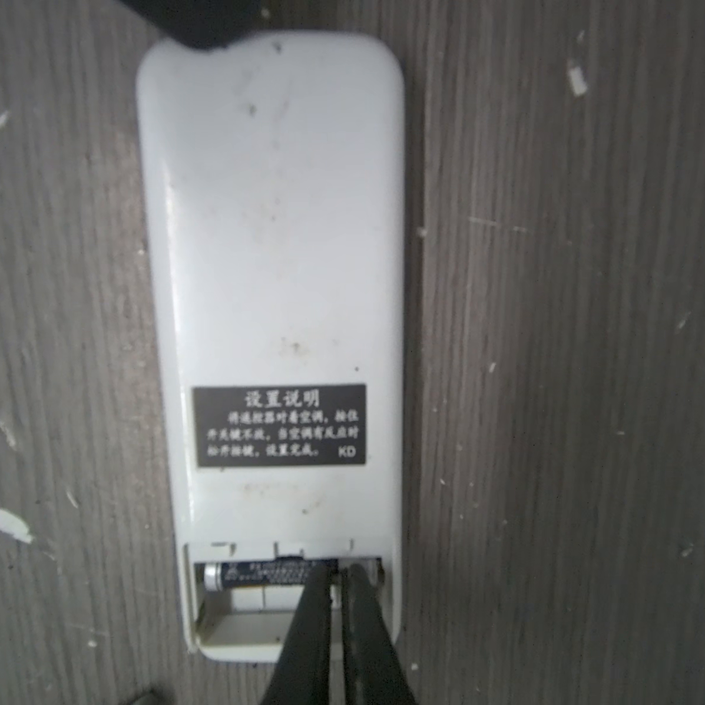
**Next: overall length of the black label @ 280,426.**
roughly 36 millimeters

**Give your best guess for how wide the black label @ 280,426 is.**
roughly 16 millimeters

